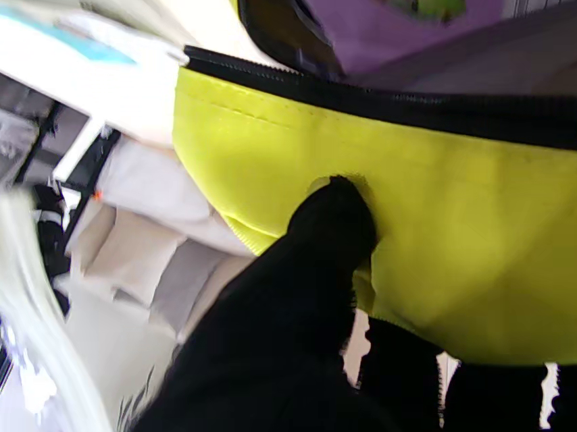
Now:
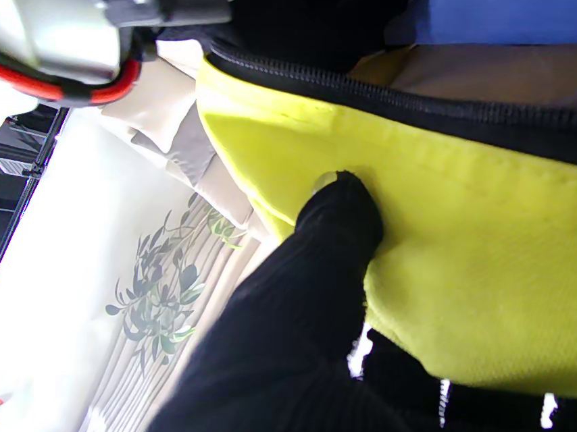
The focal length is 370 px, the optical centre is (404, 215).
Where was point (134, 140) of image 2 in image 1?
[116, 298]
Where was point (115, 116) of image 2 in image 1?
[97, 275]
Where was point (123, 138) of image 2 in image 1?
[105, 297]
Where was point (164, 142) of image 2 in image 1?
[146, 294]
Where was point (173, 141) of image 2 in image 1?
[156, 291]
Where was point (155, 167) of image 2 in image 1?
[137, 324]
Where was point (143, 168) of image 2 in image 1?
[126, 325]
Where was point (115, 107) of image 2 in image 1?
[95, 266]
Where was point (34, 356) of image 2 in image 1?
out of view
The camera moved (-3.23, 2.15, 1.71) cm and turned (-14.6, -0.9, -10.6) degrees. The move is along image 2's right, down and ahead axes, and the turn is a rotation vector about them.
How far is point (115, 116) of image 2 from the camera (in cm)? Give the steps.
Same point in image 1: (97, 275)
Lens distortion: small
Without the rotation = (97, 275) rotated by (14.6, 0.9, 10.6) degrees = (106, 124)
Shift in x = 106 - 115 = -9 px, too small to triangulate
Depth by eye ≈ 83.0 cm
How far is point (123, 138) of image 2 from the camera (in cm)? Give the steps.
Same point in image 1: (105, 297)
Lens distortion: small
Without the rotation = (105, 297) rotated by (14.6, 0.9, 10.6) degrees = (115, 147)
Shift in y = 147 - 138 = 9 px, too small to triangulate
Depth by eye ≈ 82.0 cm
